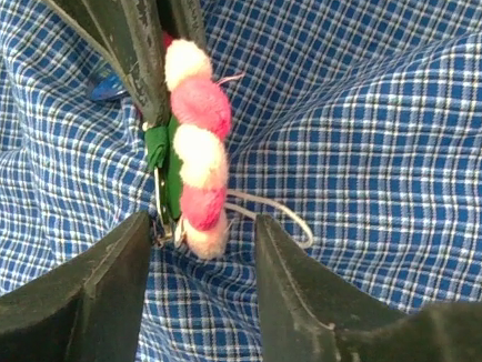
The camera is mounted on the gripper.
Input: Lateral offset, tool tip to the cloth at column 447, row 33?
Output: Looks like 0.095 meters right.
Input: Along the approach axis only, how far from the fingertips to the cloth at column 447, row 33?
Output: Still 0.079 meters.
